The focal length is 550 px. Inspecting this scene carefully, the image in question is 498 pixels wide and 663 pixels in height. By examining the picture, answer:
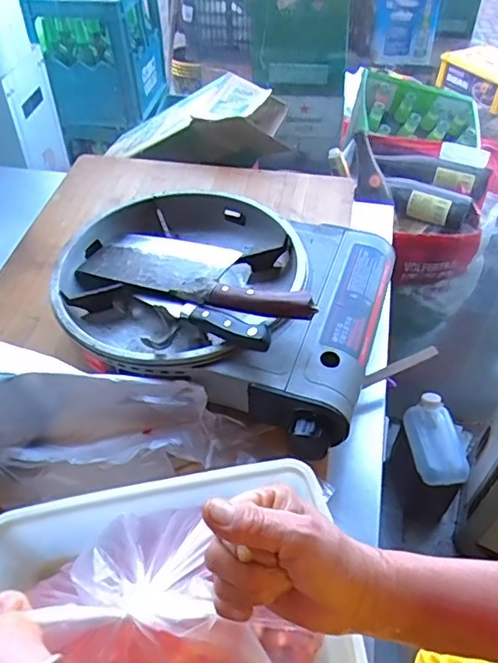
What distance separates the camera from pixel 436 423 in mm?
1255

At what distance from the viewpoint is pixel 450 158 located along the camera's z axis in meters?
1.149

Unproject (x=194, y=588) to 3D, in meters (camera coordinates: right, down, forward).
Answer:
(-0.034, 0.164, 0.352)

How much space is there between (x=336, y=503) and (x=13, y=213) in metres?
0.744

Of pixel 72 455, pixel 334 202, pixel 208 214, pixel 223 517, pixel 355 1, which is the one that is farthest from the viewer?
pixel 355 1

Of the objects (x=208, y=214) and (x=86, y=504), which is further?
(x=208, y=214)

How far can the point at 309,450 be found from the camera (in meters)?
0.586

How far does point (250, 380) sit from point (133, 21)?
1.158 metres

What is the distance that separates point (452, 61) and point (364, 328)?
1.326m

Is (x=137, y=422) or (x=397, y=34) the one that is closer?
(x=137, y=422)

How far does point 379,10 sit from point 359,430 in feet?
5.182

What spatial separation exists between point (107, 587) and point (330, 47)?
1090 millimetres

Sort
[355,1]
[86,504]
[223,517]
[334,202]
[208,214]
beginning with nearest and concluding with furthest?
[223,517] < [86,504] < [208,214] < [334,202] < [355,1]

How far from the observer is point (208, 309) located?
60.1cm

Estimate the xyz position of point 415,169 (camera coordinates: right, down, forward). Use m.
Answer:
(0.339, -0.328, 1.109)

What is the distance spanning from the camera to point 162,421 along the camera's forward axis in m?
0.609

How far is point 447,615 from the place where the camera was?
0.309 meters

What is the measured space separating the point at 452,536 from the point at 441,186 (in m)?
0.829

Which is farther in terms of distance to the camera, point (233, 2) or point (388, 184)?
point (233, 2)

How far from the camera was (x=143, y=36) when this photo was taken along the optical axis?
1414mm

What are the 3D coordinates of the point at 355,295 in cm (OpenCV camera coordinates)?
(12.7, -4.2, 65.0)

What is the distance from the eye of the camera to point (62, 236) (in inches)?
33.80

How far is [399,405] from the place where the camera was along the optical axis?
150.6cm
